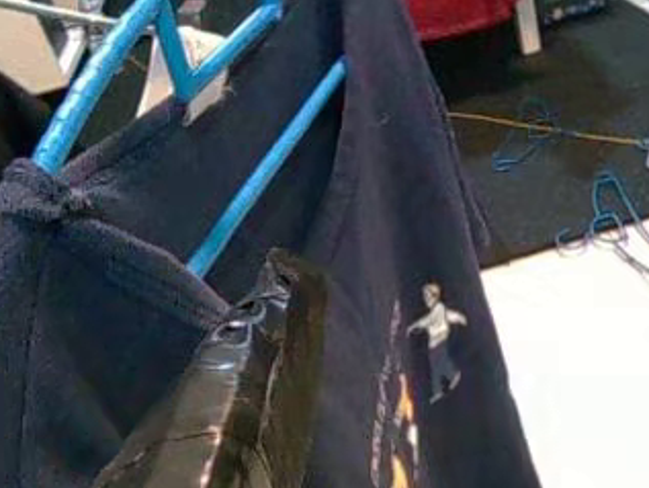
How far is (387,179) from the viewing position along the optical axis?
38.9 cm

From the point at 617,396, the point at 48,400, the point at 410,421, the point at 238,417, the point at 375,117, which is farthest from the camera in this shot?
the point at 617,396

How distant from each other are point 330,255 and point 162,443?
263 mm

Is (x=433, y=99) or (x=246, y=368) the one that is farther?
(x=433, y=99)

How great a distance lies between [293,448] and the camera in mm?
91

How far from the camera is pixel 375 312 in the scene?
388 mm

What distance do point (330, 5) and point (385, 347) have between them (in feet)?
0.536

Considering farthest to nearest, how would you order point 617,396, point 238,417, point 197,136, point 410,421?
point 617,396
point 410,421
point 197,136
point 238,417

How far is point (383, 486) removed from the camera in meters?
0.375

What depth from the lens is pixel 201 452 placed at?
76 millimetres

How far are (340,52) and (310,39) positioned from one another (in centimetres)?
2.0

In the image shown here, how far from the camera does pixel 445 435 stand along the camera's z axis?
0.525 m

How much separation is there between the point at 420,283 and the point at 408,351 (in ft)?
0.122

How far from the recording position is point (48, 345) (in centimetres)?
19.0

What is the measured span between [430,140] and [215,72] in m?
0.157

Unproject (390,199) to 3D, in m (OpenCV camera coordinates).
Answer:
(0.032, -0.021, 0.396)

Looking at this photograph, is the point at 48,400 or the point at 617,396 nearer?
the point at 48,400

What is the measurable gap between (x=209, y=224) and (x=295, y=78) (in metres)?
0.075

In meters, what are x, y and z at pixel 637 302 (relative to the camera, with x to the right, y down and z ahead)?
(0.450, 0.085, 1.154)

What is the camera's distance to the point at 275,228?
0.314 meters

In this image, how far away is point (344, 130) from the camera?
34.0 cm

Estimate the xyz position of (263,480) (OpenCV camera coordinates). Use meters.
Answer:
(-0.006, 0.022, 0.082)

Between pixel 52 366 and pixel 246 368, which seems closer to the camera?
pixel 246 368
